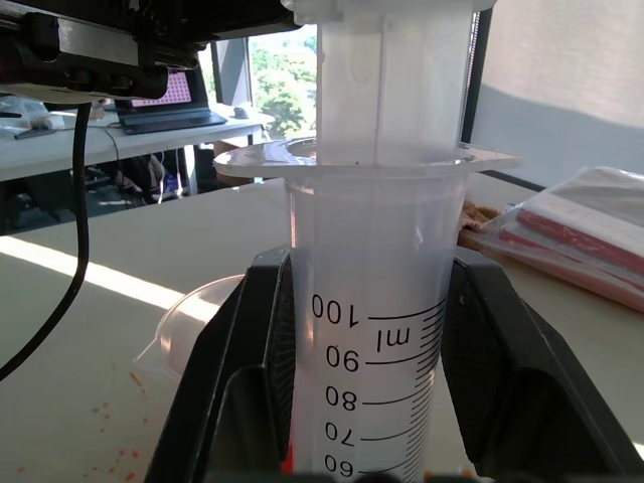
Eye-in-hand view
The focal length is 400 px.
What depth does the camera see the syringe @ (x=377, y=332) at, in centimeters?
In this image, the depth of the syringe @ (x=377, y=332) is roughly 7.9 cm.
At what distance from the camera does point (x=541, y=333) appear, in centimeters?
Along the camera's viewing axis, point (x=541, y=333) is 6.3 cm out.
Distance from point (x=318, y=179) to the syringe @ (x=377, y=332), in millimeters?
Measured in 3D, the distance from the syringe @ (x=377, y=332) to point (x=318, y=179) is 32 mm.
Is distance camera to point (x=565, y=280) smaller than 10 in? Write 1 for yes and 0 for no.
0
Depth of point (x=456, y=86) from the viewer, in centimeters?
From the viewpoint of this photo, point (x=456, y=86) is 7.0 cm away.
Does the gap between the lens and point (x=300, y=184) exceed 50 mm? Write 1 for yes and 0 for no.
1
